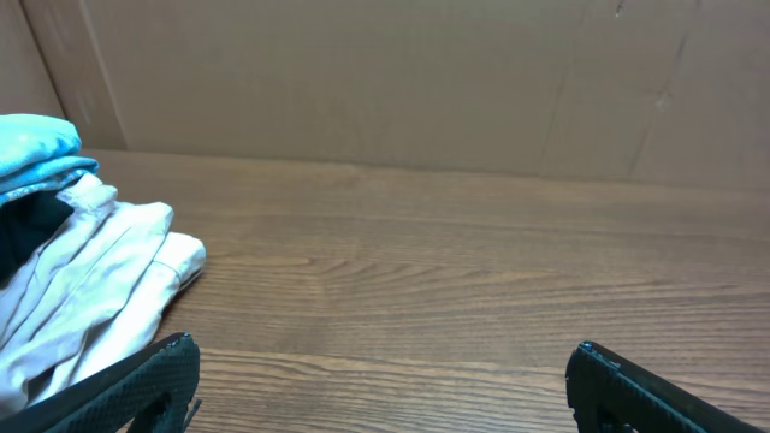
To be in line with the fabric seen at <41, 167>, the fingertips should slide 24.9 centimetres left.
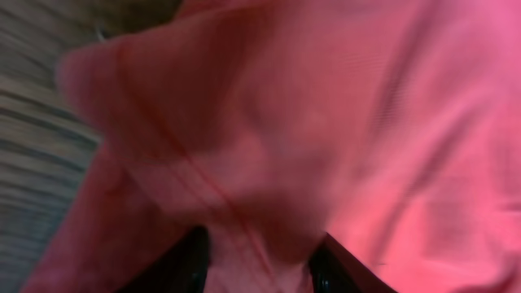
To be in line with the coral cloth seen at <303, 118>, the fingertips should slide 1.5 centimetres right.
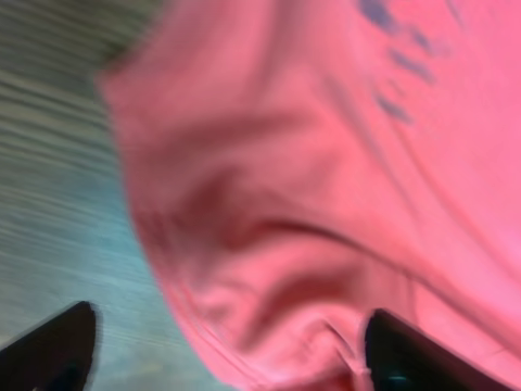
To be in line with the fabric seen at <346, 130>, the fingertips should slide 5.5 centimetres right.
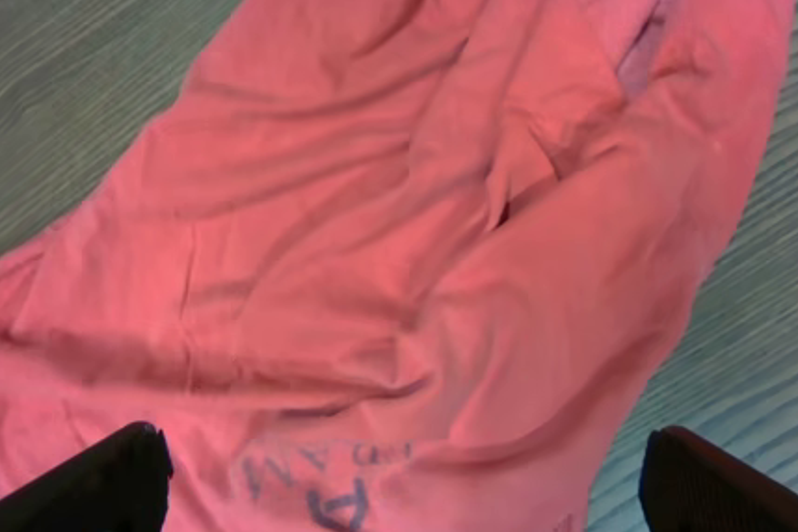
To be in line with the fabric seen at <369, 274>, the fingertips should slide 2.1 centimetres left.
